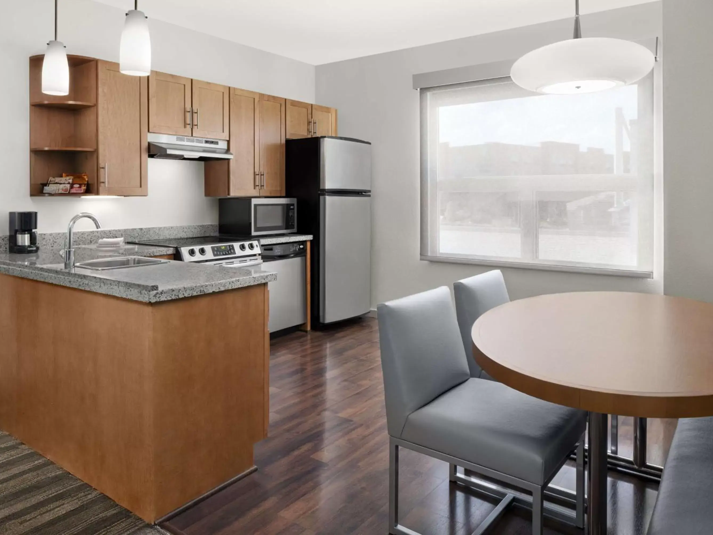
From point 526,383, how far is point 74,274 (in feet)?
5.77

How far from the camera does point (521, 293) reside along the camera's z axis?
15.8 ft

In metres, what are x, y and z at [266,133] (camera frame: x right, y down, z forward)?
(-0.79, -1.18, 4.89)

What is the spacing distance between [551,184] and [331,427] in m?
2.82

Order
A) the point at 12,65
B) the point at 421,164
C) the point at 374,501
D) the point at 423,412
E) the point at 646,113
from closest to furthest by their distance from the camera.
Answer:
the point at 423,412
the point at 374,501
the point at 12,65
the point at 646,113
the point at 421,164

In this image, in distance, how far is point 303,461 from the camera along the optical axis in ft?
8.28

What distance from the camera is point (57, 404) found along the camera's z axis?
2.39 metres

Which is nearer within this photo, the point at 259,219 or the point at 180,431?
the point at 180,431

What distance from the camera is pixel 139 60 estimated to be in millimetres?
2212

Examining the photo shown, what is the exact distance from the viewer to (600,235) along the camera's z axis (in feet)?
14.5

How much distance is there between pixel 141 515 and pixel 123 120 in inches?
106

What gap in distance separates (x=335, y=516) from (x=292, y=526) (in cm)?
17

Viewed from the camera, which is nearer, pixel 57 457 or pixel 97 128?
pixel 57 457

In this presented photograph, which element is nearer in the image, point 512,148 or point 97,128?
point 97,128

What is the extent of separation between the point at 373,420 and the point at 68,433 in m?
1.48

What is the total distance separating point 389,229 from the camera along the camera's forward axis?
555 cm

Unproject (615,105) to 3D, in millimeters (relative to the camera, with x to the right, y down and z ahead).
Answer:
(1929, -1208, 4238)

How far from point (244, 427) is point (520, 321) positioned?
1207 millimetres

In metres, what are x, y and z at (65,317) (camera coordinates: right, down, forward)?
(-1.22, 0.21, 2.32)

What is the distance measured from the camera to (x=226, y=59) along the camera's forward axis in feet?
16.1

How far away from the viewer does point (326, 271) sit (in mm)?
5006

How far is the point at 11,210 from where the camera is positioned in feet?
11.5

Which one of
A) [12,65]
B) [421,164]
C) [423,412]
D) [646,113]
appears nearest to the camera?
[423,412]
